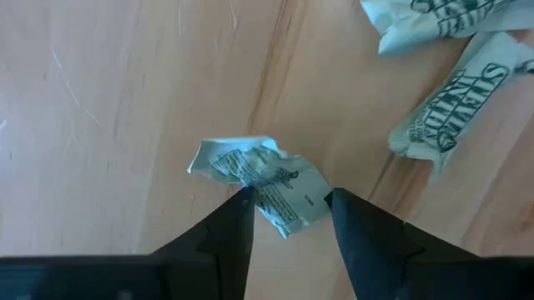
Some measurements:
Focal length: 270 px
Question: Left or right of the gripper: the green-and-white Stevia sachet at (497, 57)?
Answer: Right

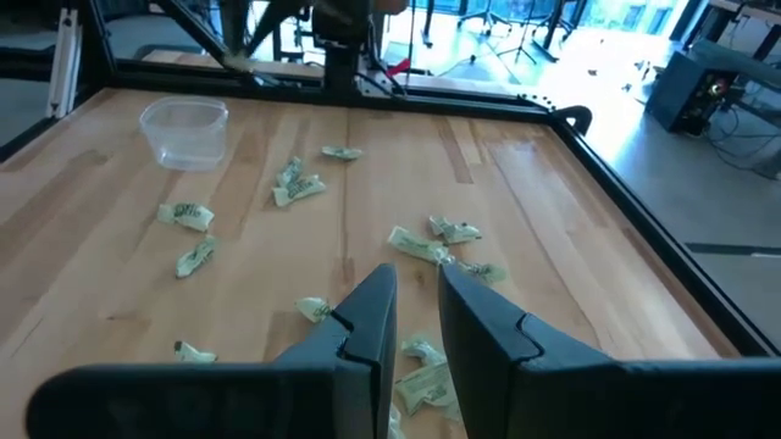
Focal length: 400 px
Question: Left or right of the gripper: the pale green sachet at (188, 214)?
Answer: Left

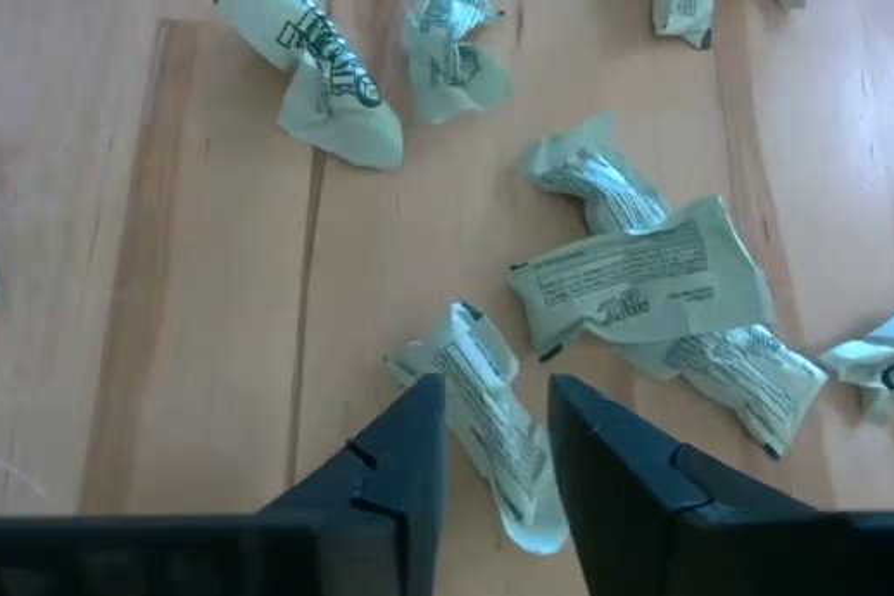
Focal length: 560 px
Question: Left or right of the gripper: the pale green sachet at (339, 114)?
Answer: Left

